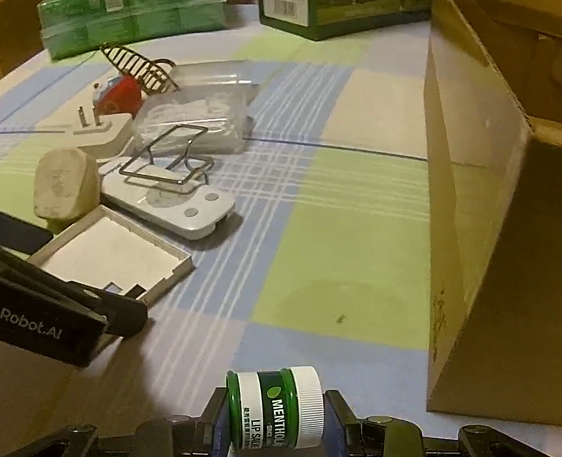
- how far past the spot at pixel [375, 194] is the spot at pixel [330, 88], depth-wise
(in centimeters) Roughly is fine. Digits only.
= 13
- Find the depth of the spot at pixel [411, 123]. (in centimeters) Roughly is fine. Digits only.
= 36
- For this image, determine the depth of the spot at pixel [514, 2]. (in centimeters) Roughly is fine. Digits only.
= 32
